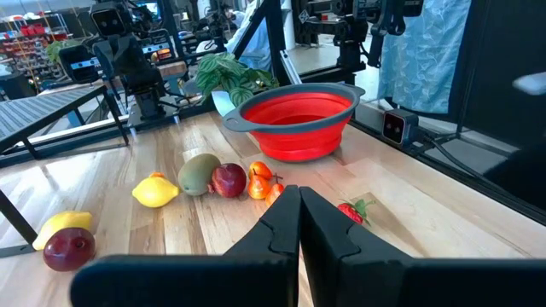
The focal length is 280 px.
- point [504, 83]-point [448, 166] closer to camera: Point [448, 166].
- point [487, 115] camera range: 212 cm.
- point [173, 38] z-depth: 173 cm.
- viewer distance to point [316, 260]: 8 cm.
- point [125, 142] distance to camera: 65 cm.
